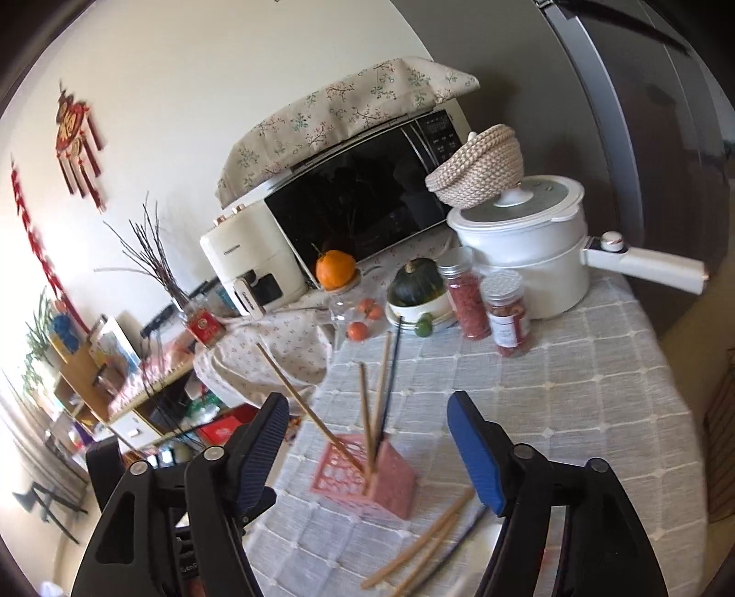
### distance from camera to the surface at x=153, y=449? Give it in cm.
102.5

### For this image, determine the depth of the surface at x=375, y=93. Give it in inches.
16.8

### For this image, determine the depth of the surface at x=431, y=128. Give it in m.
0.480

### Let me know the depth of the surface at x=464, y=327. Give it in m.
0.445

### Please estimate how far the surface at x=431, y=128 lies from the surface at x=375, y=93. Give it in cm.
13.8

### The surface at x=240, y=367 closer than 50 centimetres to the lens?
no

